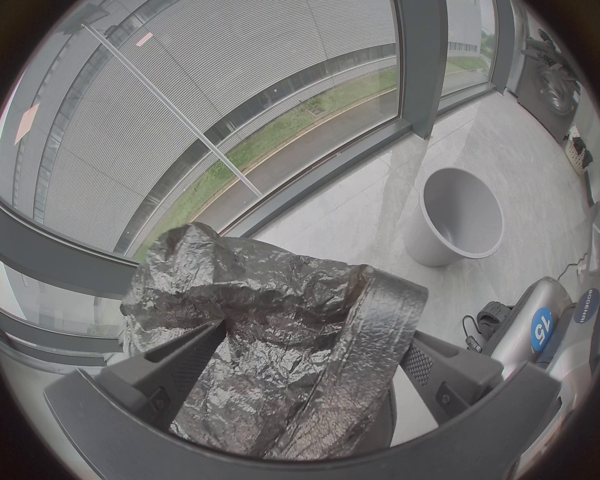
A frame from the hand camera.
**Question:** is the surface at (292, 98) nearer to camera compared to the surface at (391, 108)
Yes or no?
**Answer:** Yes

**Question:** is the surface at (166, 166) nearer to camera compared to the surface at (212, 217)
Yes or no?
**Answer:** Yes

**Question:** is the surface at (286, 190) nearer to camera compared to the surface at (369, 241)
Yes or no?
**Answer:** No

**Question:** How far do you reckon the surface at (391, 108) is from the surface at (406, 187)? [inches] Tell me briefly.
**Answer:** Around 16in.

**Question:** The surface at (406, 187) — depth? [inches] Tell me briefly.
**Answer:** Roughly 21in.

